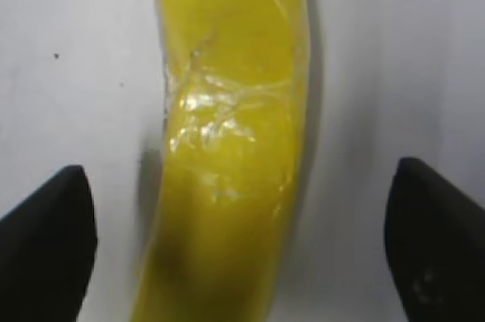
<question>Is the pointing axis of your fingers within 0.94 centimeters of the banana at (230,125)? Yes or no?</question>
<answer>No.</answer>
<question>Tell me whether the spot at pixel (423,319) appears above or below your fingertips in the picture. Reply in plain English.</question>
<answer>The spot at pixel (423,319) appears below the fingertips in the picture.</answer>
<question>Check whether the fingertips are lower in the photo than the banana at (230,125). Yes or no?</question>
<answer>Yes.</answer>
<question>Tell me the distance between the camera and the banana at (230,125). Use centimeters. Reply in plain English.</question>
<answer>Maybe 11.3 centimeters.</answer>
